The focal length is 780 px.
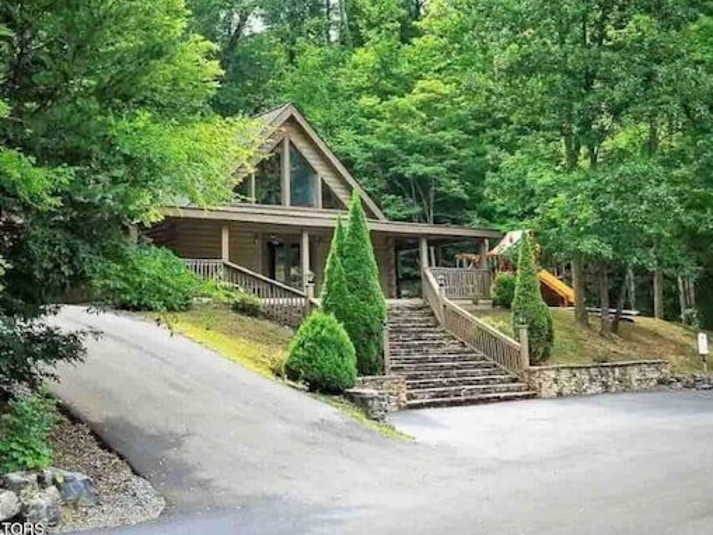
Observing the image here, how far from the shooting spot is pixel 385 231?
24.1 meters

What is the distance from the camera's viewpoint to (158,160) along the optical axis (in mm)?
7878

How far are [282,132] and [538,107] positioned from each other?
7.61m

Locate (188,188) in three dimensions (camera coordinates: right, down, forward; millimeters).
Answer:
(-1819, -857, 8503)

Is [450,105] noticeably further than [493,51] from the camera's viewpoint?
Yes

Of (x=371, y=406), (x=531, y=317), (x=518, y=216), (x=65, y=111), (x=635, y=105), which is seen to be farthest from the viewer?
(x=518, y=216)

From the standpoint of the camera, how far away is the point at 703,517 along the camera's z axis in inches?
235

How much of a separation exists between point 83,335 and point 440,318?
39.9 feet

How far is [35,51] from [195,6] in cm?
2798

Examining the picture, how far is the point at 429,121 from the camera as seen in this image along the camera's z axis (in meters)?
31.6

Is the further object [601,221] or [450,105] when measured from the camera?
[450,105]

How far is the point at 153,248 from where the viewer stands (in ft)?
30.0

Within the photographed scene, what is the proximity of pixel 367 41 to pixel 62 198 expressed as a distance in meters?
32.0

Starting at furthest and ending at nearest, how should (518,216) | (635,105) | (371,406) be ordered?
(518,216), (635,105), (371,406)

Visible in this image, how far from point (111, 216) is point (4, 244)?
1.10 meters

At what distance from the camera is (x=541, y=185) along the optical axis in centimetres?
2153

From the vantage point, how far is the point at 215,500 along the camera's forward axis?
23.6ft

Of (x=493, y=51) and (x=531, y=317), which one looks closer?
(x=531, y=317)

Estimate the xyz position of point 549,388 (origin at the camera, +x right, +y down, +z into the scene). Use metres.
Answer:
(4.13, 2.59, 16.63)

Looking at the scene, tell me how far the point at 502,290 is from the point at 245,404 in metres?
13.6

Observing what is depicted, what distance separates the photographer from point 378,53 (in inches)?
1367

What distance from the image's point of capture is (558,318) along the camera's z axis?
895 inches

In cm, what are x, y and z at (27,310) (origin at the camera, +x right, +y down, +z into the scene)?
(-340, 44, 813)
